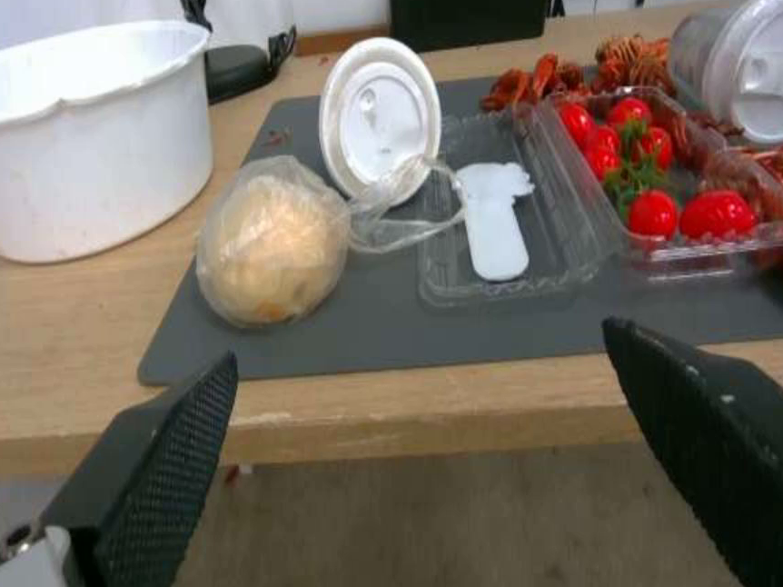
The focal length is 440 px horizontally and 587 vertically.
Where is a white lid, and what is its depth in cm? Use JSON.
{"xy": [379, 100], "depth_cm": 31.1}
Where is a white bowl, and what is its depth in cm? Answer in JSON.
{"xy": [79, 132], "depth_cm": 29.6}
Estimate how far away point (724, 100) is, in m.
0.33
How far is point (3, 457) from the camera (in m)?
0.23
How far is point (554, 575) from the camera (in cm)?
89.5
